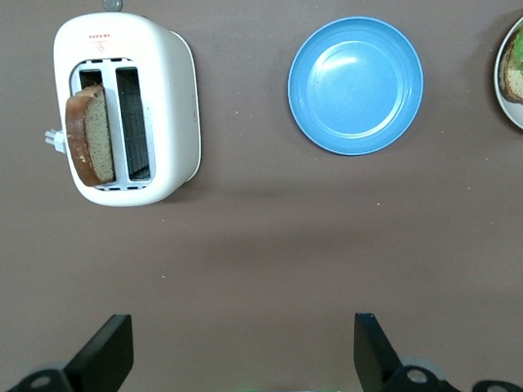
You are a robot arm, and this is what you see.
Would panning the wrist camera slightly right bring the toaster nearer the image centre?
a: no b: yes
a
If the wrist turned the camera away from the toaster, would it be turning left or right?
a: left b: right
b
